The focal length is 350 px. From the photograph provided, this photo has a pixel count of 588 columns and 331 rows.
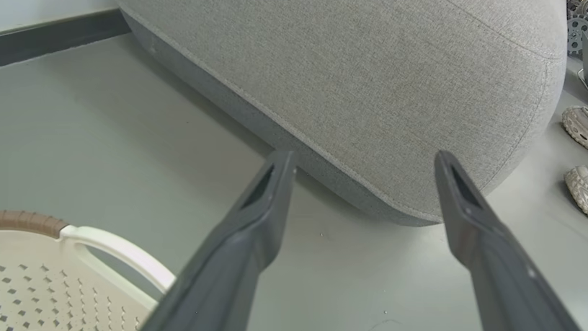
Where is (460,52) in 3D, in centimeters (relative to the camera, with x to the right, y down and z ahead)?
(14.0, -9.6, 27.0)

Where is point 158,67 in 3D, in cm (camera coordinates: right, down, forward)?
(-20.4, -15.1, 56.8)

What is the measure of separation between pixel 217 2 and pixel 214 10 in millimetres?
10

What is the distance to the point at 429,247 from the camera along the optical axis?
0.50 m

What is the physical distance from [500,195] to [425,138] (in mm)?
409

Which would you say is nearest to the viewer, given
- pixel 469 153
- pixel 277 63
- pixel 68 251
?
pixel 68 251

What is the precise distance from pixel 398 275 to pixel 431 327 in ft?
0.25

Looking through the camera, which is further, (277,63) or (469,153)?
(277,63)

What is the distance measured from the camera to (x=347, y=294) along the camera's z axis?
0.42 metres

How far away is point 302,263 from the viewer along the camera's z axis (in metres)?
0.43

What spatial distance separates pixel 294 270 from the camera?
1.403 ft

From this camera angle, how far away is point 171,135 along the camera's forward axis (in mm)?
495

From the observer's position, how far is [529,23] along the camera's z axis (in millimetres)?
273

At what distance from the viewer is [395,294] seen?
440 millimetres

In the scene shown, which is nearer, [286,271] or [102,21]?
[286,271]

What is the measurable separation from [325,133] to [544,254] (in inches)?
18.43

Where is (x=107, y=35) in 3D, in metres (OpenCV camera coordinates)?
(-0.282, -0.199, 0.573)

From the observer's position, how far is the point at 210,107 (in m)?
0.54

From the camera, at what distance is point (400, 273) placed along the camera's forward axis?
46.0 cm

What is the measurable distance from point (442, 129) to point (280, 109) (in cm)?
18.0

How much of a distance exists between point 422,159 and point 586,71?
134.3 centimetres

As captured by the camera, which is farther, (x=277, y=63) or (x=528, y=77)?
(x=277, y=63)

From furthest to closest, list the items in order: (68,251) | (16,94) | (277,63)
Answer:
(16,94) > (277,63) > (68,251)
